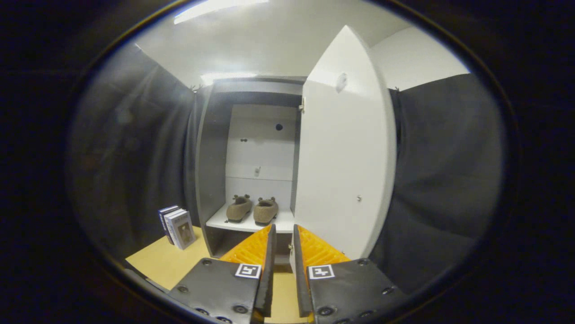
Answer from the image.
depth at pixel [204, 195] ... 45.2 centimetres.
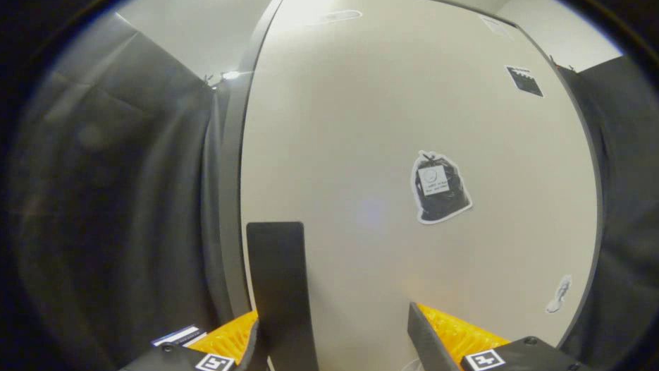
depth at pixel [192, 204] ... 69.7 centimetres.
